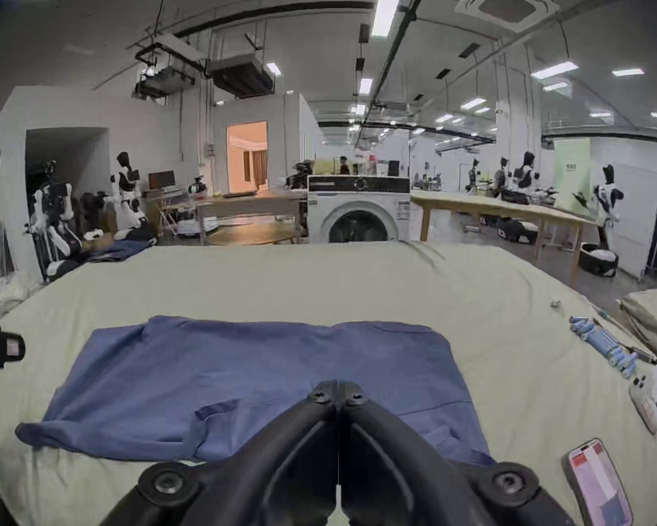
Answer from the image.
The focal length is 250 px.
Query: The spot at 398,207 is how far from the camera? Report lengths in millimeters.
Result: ~1334mm
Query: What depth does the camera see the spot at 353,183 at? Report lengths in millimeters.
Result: ~1301mm
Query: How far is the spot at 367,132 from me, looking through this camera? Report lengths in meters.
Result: ~7.28m
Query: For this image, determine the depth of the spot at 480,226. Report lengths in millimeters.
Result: ~4219mm
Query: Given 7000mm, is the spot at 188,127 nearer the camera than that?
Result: yes
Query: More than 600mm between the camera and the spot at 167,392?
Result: no
